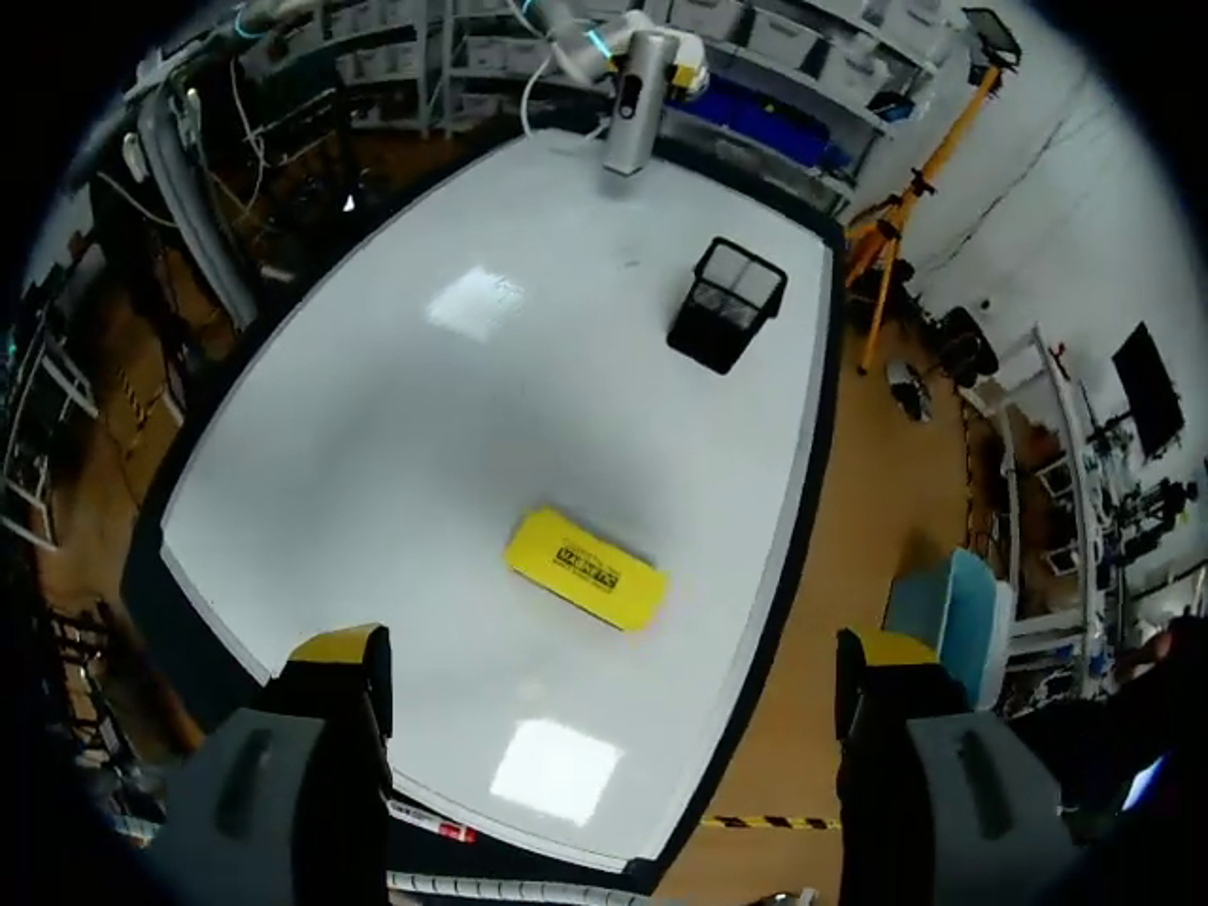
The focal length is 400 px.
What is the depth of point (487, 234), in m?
0.409
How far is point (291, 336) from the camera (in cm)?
31.8
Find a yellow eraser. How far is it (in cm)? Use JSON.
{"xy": [552, 552], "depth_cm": 27.0}
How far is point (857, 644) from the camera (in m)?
0.075
